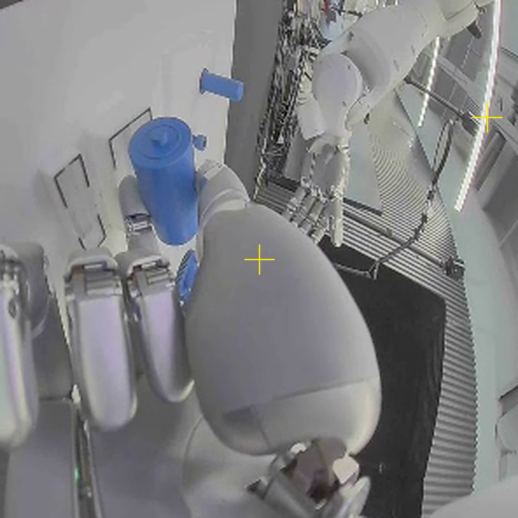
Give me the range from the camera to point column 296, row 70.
~0.685m
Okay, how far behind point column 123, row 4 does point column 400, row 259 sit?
~1.211m
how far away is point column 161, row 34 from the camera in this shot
~0.127m
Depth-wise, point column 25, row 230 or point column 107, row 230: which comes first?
Point column 25, row 230
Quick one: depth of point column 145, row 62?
~0.124m
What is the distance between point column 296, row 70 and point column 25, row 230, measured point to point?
~0.817m
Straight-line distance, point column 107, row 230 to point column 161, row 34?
~0.121m
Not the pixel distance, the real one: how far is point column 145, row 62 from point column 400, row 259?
~1.490m
